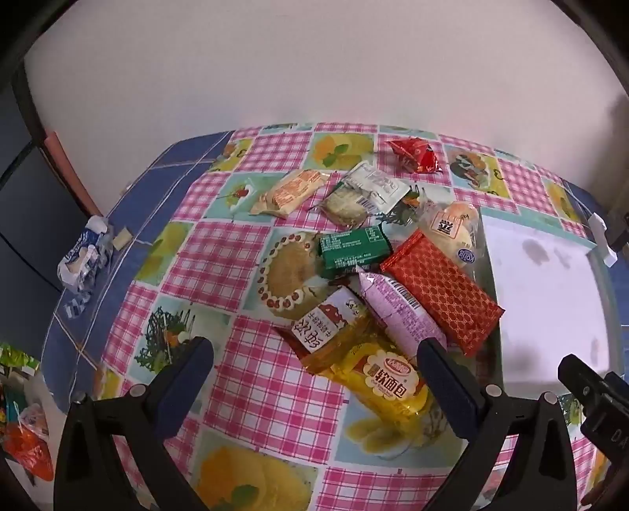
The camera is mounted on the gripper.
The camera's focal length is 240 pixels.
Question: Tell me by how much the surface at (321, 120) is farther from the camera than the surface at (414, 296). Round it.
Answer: 25 centimetres

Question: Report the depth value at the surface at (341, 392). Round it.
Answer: 19 centimetres

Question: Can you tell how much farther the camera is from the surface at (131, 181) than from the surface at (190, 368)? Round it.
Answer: 66 centimetres

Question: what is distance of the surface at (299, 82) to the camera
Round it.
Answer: 38 centimetres

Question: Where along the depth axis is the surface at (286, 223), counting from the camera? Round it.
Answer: 31 centimetres

